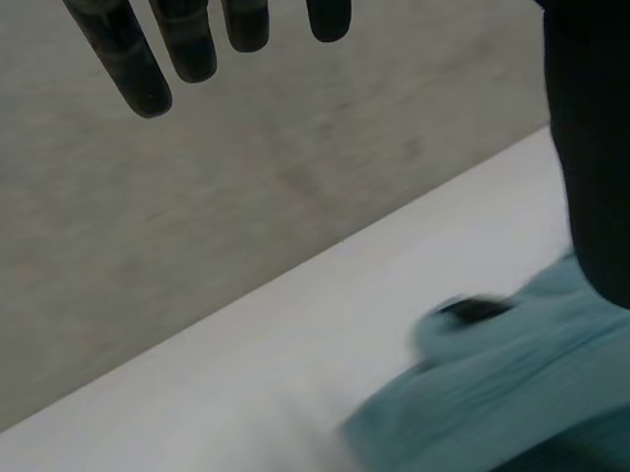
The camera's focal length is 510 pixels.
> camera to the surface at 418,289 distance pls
Approximately 46.7cm.
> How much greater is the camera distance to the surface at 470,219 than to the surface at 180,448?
Close to 20.2cm.
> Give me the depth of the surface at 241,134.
Approximately 64.9cm.
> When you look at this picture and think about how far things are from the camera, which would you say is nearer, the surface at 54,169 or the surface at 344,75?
The nearer one is the surface at 54,169.
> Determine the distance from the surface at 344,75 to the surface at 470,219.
That's roughly 27.1cm.
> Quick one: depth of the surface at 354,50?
That's 69.3cm.
